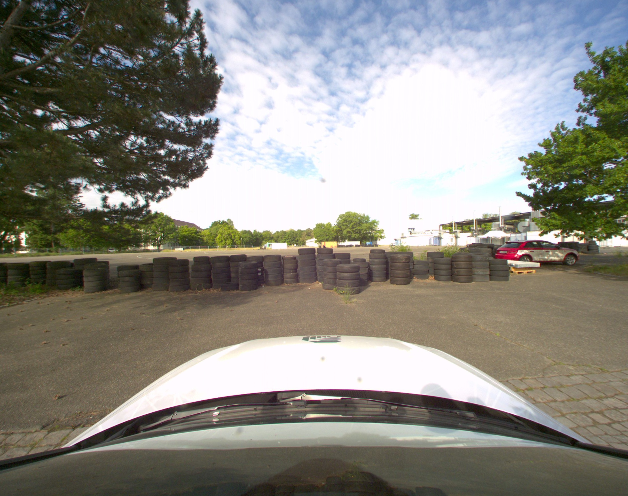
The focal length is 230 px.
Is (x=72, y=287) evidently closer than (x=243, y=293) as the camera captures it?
No

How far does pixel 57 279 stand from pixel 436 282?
1513 cm

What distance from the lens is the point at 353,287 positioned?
671cm

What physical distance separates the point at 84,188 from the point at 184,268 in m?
3.59

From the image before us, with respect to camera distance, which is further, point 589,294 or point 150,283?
point 150,283

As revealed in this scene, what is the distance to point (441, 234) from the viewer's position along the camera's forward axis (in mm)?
75905

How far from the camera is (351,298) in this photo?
6151 mm

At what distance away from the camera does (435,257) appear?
9.66 metres

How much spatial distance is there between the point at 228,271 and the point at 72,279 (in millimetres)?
6041

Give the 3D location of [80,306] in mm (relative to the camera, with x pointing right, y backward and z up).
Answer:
(-6440, -6369, -1590)

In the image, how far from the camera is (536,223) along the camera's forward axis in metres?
10.2

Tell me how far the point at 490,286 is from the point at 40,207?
18178 millimetres

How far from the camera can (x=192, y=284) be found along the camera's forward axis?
8352mm

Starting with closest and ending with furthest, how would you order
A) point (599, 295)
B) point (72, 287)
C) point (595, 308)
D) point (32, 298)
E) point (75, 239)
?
point (595, 308) → point (599, 295) → point (32, 298) → point (72, 287) → point (75, 239)

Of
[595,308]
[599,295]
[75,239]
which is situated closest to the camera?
[595,308]

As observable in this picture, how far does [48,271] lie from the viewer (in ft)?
32.2

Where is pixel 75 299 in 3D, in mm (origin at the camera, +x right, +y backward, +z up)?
(-7485, -7238, -1606)

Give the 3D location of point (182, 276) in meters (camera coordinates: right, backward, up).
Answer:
(-4.73, -8.21, -1.03)

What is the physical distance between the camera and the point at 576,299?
568 centimetres

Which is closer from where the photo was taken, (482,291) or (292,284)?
(482,291)

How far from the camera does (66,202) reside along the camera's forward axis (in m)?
4.87

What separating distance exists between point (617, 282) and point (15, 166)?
51.8 feet

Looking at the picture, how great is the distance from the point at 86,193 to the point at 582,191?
14277mm
